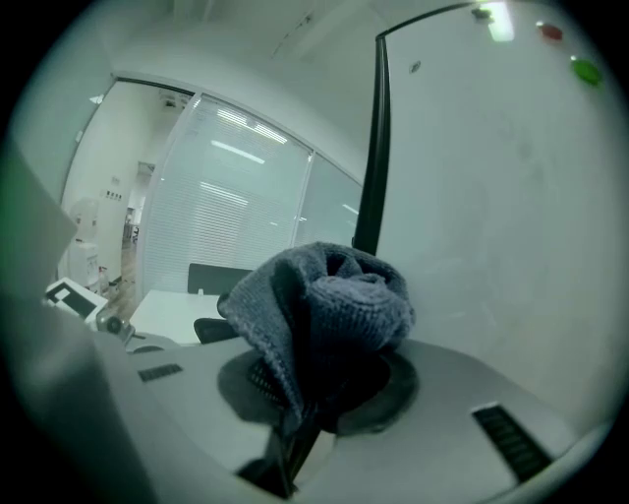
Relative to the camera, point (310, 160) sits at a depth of 60.2 in.
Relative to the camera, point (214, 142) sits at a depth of 36.6 in.
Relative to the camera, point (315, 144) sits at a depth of 60.2 in.
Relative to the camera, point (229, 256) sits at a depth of 47.0 in.
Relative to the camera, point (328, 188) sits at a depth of 69.7 in.
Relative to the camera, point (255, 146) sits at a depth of 45.2 in.
